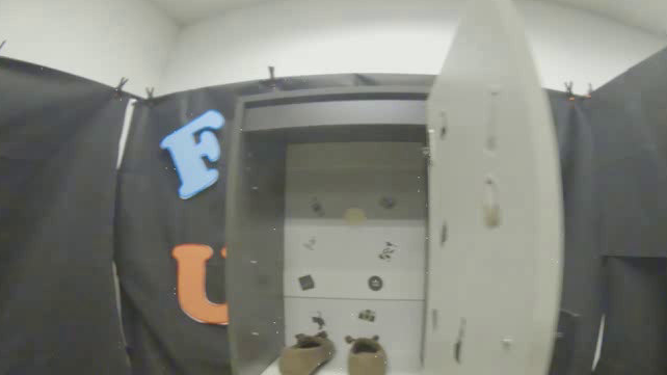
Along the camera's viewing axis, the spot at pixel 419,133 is 698 millimetres out.
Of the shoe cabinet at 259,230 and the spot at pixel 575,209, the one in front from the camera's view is the shoe cabinet at 259,230.
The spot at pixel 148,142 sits 1186 millimetres from the camera.
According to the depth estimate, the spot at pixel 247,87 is 1221 millimetres from the camera.
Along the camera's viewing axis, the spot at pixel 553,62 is 1158 millimetres out.
